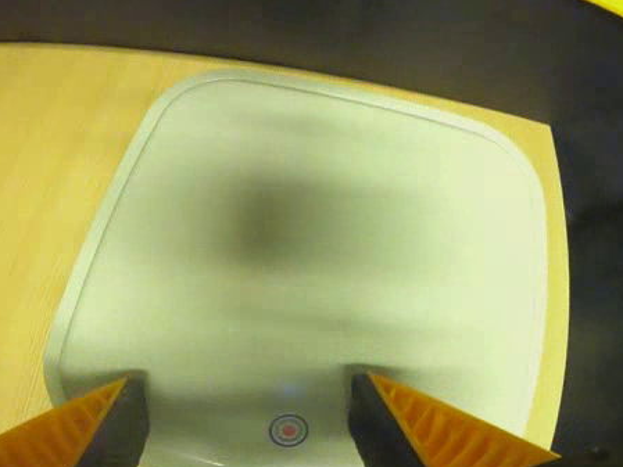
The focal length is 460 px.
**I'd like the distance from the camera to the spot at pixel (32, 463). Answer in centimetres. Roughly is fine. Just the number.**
8

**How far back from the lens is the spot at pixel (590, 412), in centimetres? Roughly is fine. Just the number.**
56

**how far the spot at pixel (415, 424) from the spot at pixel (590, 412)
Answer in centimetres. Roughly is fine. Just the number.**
67

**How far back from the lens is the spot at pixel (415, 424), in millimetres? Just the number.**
119

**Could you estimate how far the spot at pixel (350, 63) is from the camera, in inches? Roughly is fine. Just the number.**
20

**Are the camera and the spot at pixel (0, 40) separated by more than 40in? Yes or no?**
no

